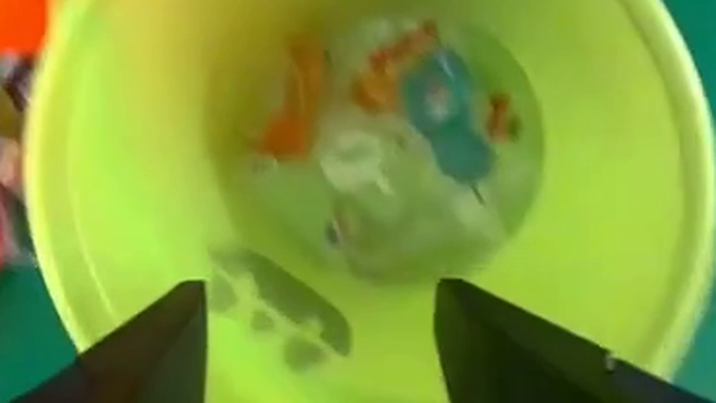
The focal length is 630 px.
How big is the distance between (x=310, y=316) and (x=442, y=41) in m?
0.102

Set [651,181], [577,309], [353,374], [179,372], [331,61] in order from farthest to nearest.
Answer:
[331,61], [353,374], [577,309], [651,181], [179,372]

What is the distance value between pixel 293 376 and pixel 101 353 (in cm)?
12.3

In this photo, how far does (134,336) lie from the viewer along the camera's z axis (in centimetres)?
7.9

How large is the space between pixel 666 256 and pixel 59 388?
111 mm

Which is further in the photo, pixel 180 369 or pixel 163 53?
pixel 163 53

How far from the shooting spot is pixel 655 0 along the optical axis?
4.51 inches

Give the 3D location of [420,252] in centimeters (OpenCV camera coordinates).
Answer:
(2.2, 1.8, 23.1)

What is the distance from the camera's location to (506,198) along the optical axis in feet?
0.717

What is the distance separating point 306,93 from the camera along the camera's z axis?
22.9 cm

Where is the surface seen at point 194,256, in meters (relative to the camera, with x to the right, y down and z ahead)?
(-0.054, 0.018, 0.202)

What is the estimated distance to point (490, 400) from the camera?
0.089 meters

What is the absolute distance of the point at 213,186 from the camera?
0.221m

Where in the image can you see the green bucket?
(378,157)

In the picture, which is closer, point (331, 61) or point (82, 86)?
point (82, 86)

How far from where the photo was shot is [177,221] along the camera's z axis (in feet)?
0.650

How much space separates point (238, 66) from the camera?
0.676 ft

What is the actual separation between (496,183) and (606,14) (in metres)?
0.097
